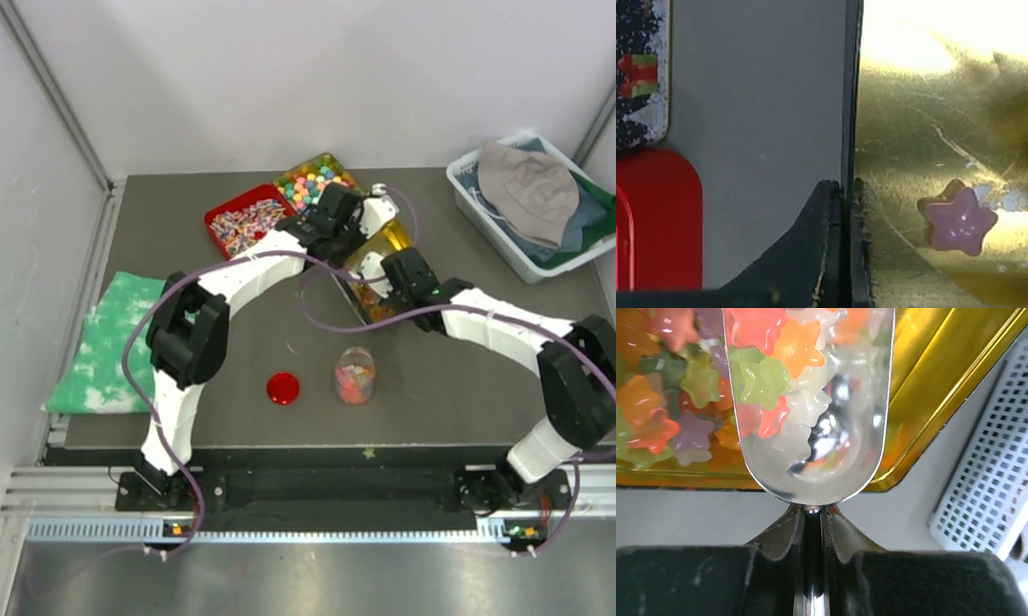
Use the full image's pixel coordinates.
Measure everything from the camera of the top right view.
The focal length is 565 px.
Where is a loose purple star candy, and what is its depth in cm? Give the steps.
Location: (959, 218)
Endpoints: (930, 239), (993, 212)
Size in pixels = √((993 − 930)² + (239 − 212)²) = 69 px
Actual size ≈ 2.4 cm
Depth = focal length × actual size ÷ size in pixels = 565 × 2.4 ÷ 69 = 19.7 cm
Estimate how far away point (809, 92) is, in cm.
25.6
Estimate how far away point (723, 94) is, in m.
0.270
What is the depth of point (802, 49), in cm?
25.5
